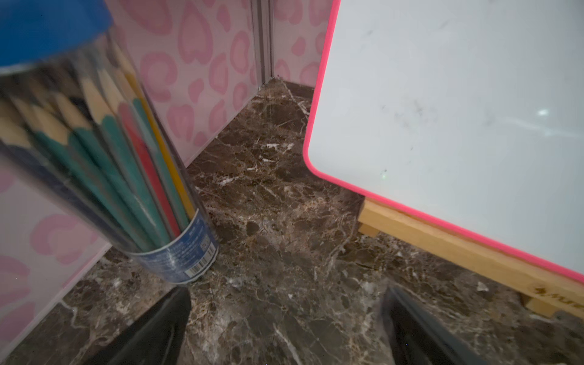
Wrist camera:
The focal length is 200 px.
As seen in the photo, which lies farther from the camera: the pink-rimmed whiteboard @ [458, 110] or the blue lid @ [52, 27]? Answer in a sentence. When the pink-rimmed whiteboard @ [458, 110] and the blue lid @ [52, 27] are compared by camera distance, the farther is the pink-rimmed whiteboard.
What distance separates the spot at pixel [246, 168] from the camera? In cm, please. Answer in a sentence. The spot at pixel [246, 168] is at a depth of 29 cm.
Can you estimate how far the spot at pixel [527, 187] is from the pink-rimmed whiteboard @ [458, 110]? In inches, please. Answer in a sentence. The pink-rimmed whiteboard @ [458, 110] and the spot at pixel [527, 187] sit about 3 in from each other.
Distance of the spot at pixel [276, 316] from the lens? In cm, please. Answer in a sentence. The camera sees the spot at pixel [276, 316] at a depth of 19 cm.
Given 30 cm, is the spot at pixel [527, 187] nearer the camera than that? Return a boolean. true
